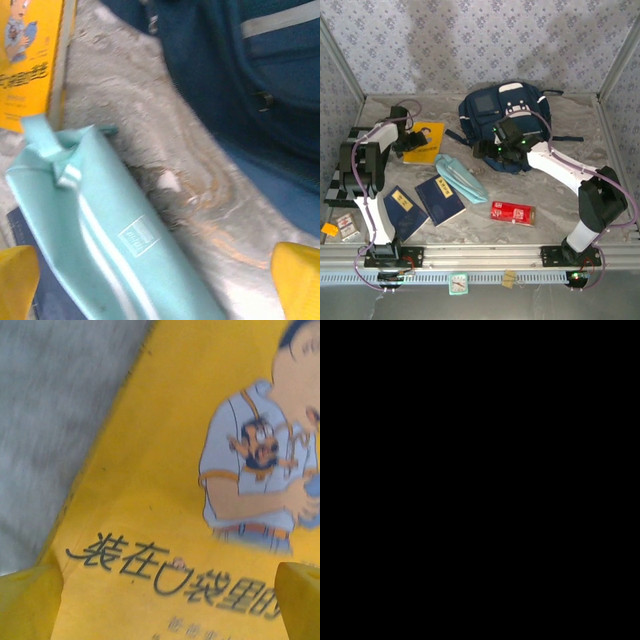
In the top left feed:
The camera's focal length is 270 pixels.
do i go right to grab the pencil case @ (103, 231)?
Nope.
